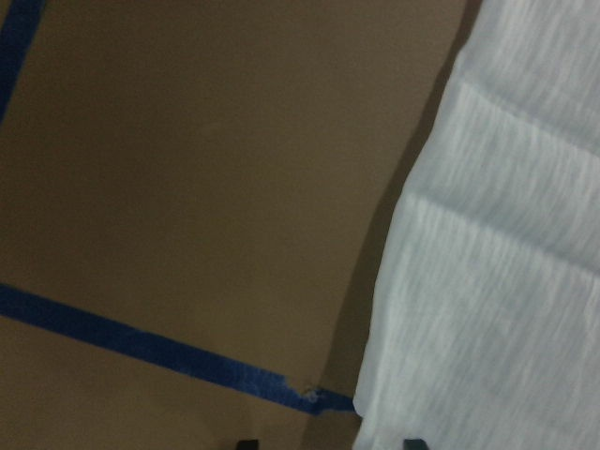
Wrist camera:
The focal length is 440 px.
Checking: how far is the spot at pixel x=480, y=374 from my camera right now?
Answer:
6.4 inches
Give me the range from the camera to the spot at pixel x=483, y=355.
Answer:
6.4 inches
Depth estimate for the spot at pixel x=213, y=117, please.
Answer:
5.7 inches
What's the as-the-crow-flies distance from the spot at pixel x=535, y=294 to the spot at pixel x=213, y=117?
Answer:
5.3 inches
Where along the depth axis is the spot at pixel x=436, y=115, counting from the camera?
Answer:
6.1 inches
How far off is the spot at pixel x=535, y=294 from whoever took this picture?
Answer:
6.4 inches
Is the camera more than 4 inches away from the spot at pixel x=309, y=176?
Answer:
Yep
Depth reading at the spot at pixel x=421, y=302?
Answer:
6.2 inches
